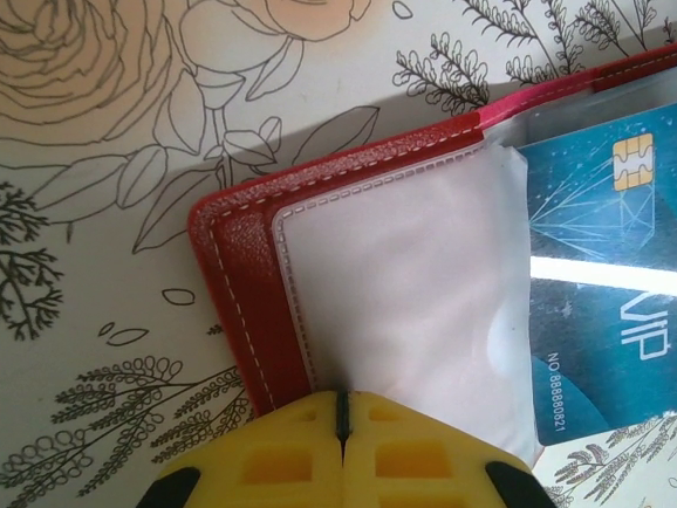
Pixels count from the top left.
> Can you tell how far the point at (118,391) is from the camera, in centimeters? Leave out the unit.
7.6
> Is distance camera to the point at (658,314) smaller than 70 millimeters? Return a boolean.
False
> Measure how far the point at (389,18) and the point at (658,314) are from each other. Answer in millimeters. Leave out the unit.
94
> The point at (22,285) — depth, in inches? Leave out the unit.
2.6
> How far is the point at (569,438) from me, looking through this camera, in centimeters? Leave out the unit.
12.4
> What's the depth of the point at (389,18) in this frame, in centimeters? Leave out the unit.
8.3
